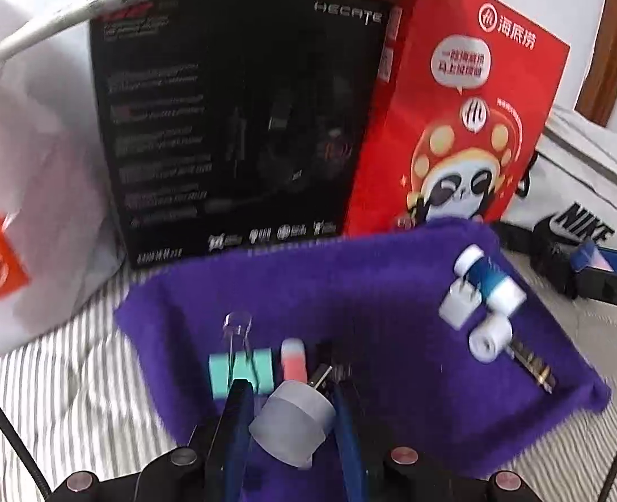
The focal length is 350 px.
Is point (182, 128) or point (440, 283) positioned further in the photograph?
point (440, 283)

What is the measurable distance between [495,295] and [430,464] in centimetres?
26.4

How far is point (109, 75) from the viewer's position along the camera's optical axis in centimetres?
17.4

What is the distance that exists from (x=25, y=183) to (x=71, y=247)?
0.080 meters

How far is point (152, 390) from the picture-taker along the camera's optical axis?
0.583ft

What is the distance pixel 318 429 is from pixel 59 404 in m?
0.210

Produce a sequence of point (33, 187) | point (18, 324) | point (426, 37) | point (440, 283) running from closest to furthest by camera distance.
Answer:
point (33, 187) → point (18, 324) → point (426, 37) → point (440, 283)

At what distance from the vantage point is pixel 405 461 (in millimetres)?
70

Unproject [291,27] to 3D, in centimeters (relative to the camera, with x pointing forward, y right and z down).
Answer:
(20.1, -0.9, -15.3)

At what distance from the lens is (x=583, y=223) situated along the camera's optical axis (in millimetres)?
354

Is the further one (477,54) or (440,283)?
(440,283)

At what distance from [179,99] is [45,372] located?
0.740 ft

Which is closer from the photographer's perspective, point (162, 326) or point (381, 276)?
point (162, 326)

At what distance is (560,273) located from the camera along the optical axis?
35.2 cm

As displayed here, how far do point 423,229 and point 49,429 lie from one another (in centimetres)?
36.8

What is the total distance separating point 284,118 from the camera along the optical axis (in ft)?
0.814

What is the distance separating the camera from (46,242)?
175 millimetres

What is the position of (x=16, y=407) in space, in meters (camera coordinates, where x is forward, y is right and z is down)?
(0.171, -0.221, 0.108)

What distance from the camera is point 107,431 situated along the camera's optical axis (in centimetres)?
18.0

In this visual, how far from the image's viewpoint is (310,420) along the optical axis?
0.096m

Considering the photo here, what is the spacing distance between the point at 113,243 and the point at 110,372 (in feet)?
0.366

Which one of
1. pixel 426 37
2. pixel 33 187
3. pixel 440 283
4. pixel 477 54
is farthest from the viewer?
pixel 440 283

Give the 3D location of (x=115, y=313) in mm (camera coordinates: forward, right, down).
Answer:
(220, -139, 42)
